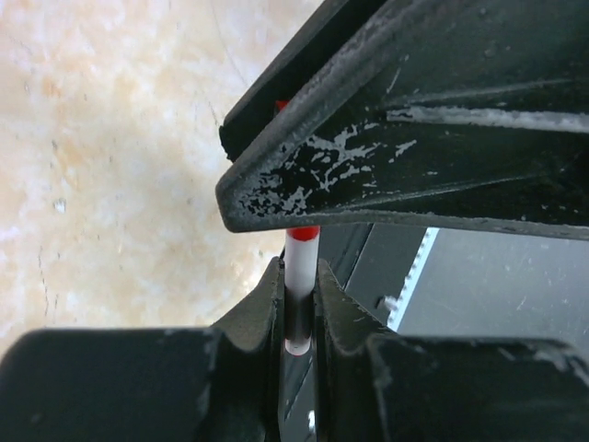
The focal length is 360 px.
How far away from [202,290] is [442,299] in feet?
0.742

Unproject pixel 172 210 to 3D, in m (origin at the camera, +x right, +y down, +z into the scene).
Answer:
(-0.099, -0.009, 0.280)

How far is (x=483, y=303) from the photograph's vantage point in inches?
14.30

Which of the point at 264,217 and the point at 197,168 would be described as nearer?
the point at 264,217

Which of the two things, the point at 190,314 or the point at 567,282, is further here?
the point at 567,282

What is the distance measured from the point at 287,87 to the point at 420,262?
29.9 centimetres

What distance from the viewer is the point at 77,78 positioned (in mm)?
260

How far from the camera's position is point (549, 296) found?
387mm

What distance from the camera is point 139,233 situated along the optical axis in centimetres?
27.2

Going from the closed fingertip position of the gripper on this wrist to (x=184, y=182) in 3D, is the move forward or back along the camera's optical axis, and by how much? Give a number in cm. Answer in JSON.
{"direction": "forward", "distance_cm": 13.3}

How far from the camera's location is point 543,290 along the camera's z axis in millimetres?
384

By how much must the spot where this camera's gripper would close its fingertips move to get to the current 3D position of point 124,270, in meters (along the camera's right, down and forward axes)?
(-0.132, 0.017, 0.120)

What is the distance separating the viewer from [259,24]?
0.301 metres

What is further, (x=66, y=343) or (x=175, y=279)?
(x=175, y=279)

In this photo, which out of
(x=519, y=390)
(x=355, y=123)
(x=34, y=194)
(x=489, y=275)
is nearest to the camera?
(x=519, y=390)

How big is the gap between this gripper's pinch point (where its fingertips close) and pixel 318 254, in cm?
16.5

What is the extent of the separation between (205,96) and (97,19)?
93 mm

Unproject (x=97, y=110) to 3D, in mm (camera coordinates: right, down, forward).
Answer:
(-150, -82, 264)

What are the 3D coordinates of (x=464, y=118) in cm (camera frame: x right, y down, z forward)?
(2.7, -1.7, 5.9)

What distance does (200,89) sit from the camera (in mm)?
286

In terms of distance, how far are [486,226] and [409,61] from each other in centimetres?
3.9

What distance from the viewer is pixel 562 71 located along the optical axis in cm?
5.6

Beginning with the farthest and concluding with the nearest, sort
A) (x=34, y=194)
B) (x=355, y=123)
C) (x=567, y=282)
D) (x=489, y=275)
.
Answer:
(x=567, y=282)
(x=489, y=275)
(x=34, y=194)
(x=355, y=123)

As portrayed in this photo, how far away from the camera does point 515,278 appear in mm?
374

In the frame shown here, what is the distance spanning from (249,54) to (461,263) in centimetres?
27.7

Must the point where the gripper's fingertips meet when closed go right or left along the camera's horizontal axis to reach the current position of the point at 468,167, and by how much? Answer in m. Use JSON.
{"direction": "right", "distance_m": 0.032}

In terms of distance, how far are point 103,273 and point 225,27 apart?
217mm
